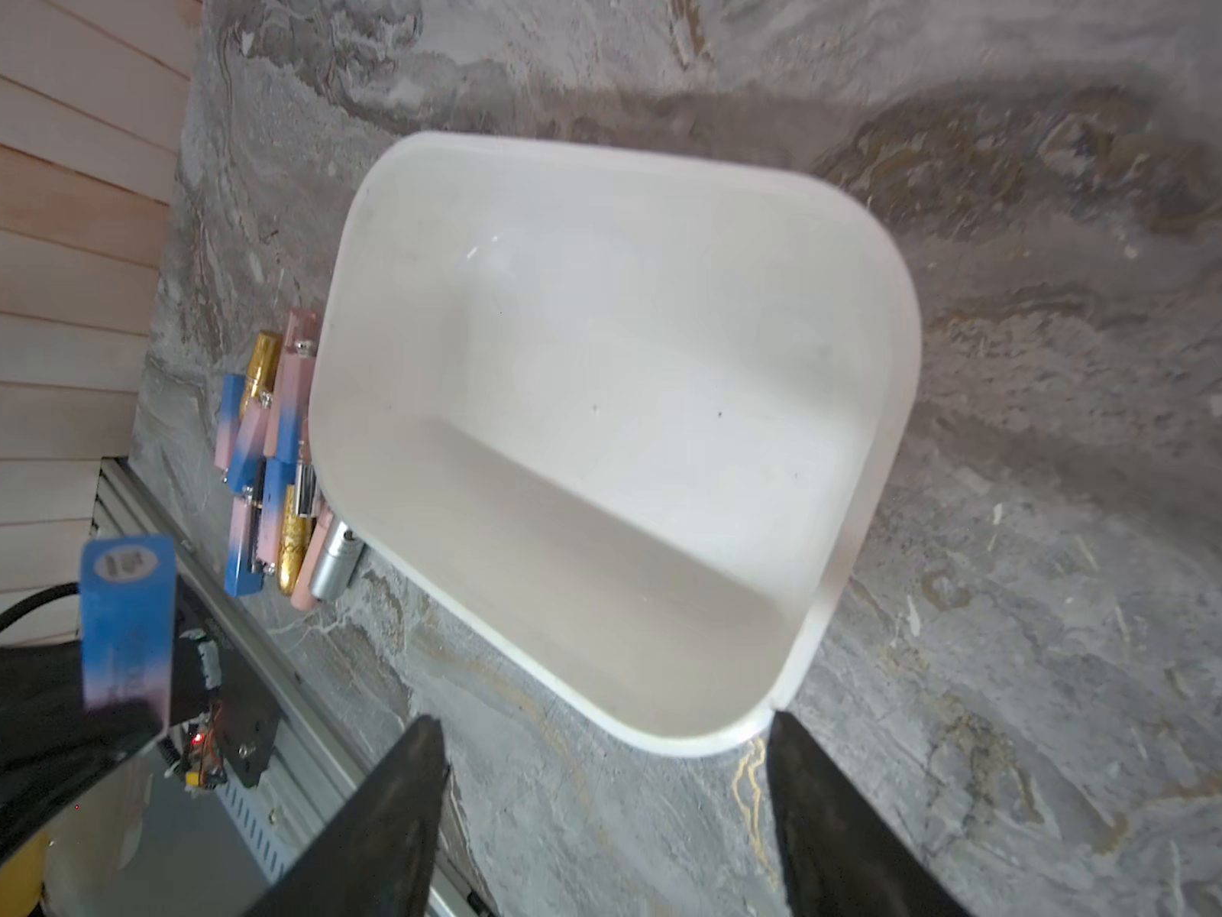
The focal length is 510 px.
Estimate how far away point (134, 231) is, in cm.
52.8
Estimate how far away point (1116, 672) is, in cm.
15.5
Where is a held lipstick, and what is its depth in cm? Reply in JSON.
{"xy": [127, 627], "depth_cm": 14.4}
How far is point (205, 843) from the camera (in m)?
0.442
